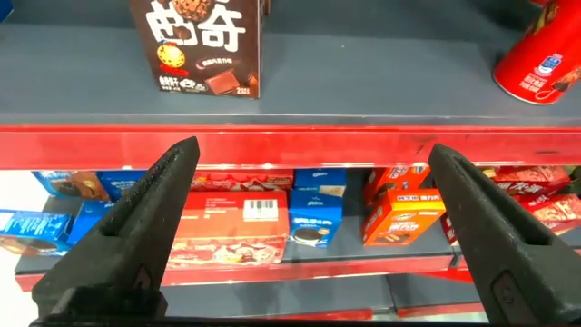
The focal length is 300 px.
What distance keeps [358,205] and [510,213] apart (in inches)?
24.03

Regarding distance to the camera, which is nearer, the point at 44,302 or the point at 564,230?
the point at 44,302

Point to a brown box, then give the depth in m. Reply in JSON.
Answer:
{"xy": [196, 45], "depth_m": 0.222}

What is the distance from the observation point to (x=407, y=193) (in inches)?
20.47

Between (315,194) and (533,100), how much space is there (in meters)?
0.340

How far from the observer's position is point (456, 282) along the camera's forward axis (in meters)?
0.997

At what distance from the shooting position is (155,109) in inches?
9.93

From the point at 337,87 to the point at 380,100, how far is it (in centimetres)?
4.2

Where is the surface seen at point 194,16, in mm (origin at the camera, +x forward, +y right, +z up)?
(203, -63, 102)

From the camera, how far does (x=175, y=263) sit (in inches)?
21.80

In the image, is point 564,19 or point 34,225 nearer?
point 564,19

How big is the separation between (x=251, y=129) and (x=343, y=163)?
0.090 meters

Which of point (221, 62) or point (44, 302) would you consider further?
point (221, 62)

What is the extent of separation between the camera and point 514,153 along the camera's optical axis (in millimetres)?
291

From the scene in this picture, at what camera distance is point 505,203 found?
9.1 centimetres

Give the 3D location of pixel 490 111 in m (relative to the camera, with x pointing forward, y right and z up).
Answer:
(0.288, 0.192, 0.055)

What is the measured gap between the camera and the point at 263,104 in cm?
26.4

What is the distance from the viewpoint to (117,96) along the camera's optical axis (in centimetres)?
25.9
